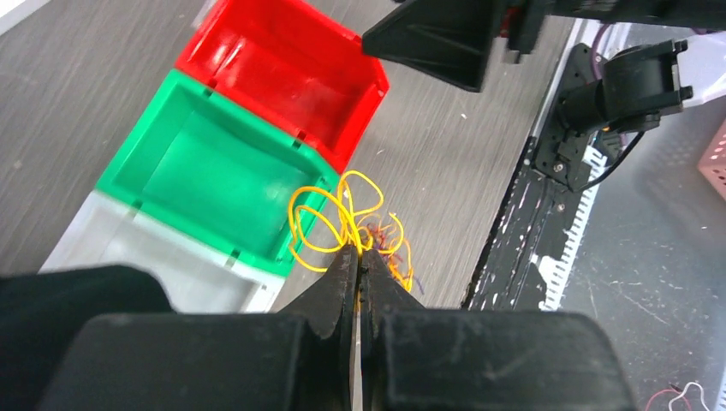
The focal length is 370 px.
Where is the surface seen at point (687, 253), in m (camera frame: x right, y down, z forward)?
(0.506, 0.070, 0.569)

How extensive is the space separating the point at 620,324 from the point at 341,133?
0.485m

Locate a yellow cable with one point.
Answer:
[329,214]

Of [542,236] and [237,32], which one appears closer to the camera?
[237,32]

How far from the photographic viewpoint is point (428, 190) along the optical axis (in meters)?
0.461

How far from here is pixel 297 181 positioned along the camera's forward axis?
41.5cm

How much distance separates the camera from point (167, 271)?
379 mm

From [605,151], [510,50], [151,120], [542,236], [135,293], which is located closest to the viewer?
[510,50]

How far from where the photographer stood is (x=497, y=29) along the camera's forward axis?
190mm

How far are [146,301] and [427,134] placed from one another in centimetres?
35.2

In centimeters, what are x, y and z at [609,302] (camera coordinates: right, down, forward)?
(35.3, 13.6, 52.5)

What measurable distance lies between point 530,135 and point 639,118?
12.8cm

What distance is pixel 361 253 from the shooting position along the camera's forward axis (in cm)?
13.5

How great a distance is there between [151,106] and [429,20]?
24.1 cm

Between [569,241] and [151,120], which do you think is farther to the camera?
[569,241]

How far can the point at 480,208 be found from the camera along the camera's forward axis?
48.0cm

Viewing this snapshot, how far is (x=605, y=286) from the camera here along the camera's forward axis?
1.723ft

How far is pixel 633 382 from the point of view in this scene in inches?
20.94
